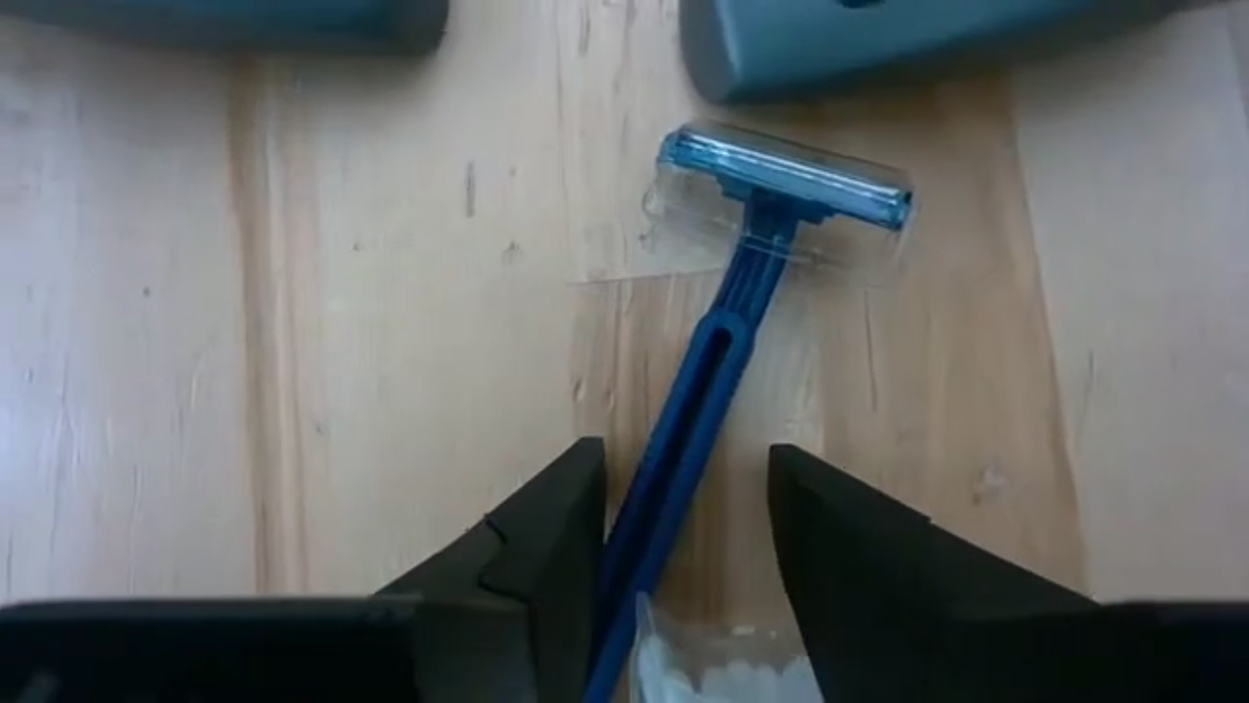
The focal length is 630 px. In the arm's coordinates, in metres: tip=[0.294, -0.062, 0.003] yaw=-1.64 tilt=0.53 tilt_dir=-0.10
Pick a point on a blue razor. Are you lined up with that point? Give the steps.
Blue razor: at (795, 184)
Where the gripper would land: (688, 467)
Offset right in the image ≈ 0.014 m
Offset up in the image ≈ 0.041 m
Image right, in the arm's axes = (cos(yaw), sin(yaw)) = (cos(-1.64), sin(-1.64)) = (-0.069, -0.998)
Image up, in the arm's axes = (-sin(yaw), cos(yaw)) = (0.998, -0.069)
Move = offset right × image right + offset up × image up = 0.014 × (-0.069, -0.998) + 0.041 × (0.998, -0.069) = (0.040, -0.017) m
Target = tip + move = (0.294, -0.062) + (0.040, -0.017) = (0.334, -0.079) m
Distance to move = √(0.040² + (-0.017)²) = 0.043 m
Lined up (within 0.02 m)? 0.043 ≥ 0.02, so no
